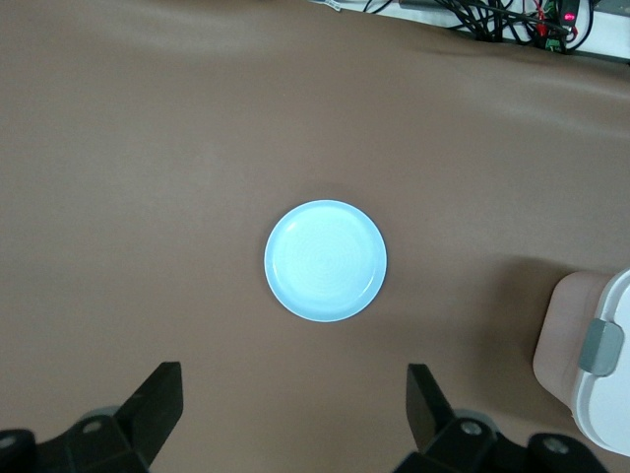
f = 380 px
The light blue plate near <325, 251>: lateral and vertical shift needed to align the TCP? -> Right 0.02 meters, up 0.01 meters
Quick check: fingertips to the light blue plate near <325, 251>, along the approach axis, how far? -> About 0.43 meters
